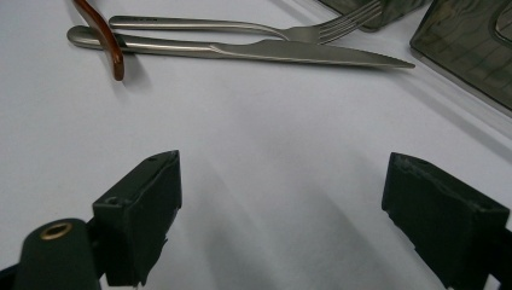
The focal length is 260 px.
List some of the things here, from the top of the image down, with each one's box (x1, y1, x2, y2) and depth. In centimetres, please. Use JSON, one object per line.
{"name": "silver fork", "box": [109, 0, 382, 45], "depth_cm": 18.2}
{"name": "brown curved object", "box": [72, 0, 124, 81], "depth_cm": 16.4}
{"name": "transparent gray plastic container", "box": [411, 0, 512, 116], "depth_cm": 14.7}
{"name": "silver table knife", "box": [68, 27, 414, 68], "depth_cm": 17.9}

